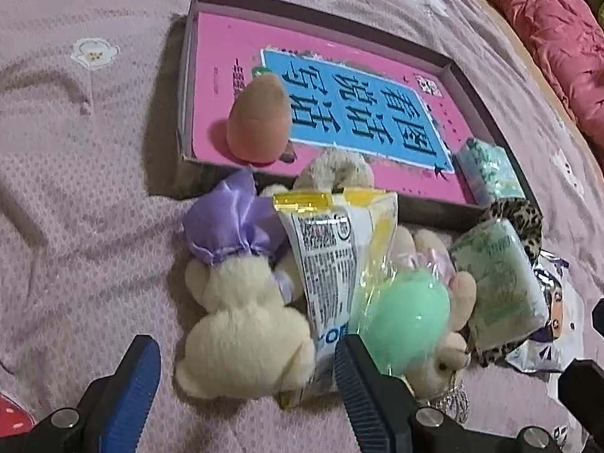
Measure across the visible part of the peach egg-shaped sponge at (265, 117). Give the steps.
Physical size ≈ 3.8 cm
Opposite edges: (228, 117), (292, 117)
Size in pixels = 292 - 228 = 64 px
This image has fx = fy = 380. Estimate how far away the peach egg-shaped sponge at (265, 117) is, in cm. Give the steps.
Distance = focal length * physical size / size in pixels = 380 * 3.8 / 64 = 22.6 cm
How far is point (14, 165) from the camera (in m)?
0.171
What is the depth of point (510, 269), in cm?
20.3
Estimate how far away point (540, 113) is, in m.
0.466
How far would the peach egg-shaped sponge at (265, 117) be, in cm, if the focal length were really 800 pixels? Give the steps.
Distance = focal length * physical size / size in pixels = 800 * 3.8 / 64 = 47.5 cm
